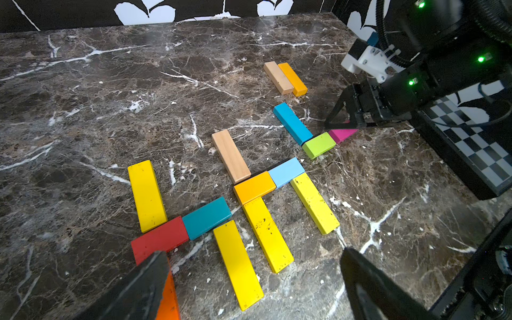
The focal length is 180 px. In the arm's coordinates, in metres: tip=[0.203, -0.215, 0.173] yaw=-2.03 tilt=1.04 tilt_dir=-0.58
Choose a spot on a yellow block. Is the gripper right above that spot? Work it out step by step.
Yellow block: at (238, 263)
Going straight down, the gripper lands at: (229, 267)
Gap right in the image ~ 0.011 m
Gap up in the image ~ 0.004 m
Image right, in the arm's axes = (cos(yaw), sin(yaw)) = (cos(-2.03), sin(-2.03)) = (-0.443, -0.896)
Image up, in the arm's axes = (-sin(yaw), cos(yaw)) = (0.896, -0.443)
Move = gap right * image right + gap up * image up = 0.011 * (-0.443, -0.896) + 0.004 * (0.896, -0.443) = (-0.001, -0.012) m
New position = tip + move = (0.203, -0.215) + (-0.001, -0.012) = (0.202, -0.227) m
Distance to move = sqrt((-0.001)**2 + (-0.012)**2) = 0.012 m
Lined up (within 0.02 m)? 0.012 < 0.02, so yes
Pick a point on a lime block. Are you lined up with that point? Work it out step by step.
Lime block: at (318, 144)
Going straight down, the gripper lands at: (229, 267)
Gap right in the image ~ 0.155 m
Gap up in the image ~ 0.185 m
Image right, in the arm's axes = (cos(yaw), sin(yaw)) = (cos(-2.03), sin(-2.03)) = (-0.443, -0.896)
Image up, in the arm's axes = (-sin(yaw), cos(yaw)) = (0.896, -0.443)
Move = gap right * image right + gap up * image up = 0.155 * (-0.443, -0.896) + 0.185 * (0.896, -0.443) = (0.097, -0.221) m
New position = tip + move = (0.203, -0.215) + (0.097, -0.221) = (0.300, -0.436) m
Distance to move = sqrt(0.097**2 + (-0.221)**2) = 0.241 m
Lined up (within 0.02 m)? 0.241 >= 0.02, so no
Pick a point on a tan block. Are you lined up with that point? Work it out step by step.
Tan block: at (230, 157)
Going straight down, the gripper lands at: (229, 267)
Gap right in the image ~ -0.007 m
Gap up in the image ~ 0.144 m
Image right, in the arm's axes = (cos(yaw), sin(yaw)) = (cos(-2.03), sin(-2.03)) = (-0.443, -0.896)
Image up, in the arm's axes = (-sin(yaw), cos(yaw)) = (0.896, -0.443)
Move = gap right * image right + gap up * image up = -0.007 * (-0.443, -0.896) + 0.144 * (0.896, -0.443) = (0.132, -0.058) m
New position = tip + move = (0.203, -0.215) + (0.132, -0.058) = (0.335, -0.273) m
Distance to move = sqrt(0.132**2 + (-0.058)**2) = 0.144 m
Lined up (within 0.02 m)? 0.144 >= 0.02, so no
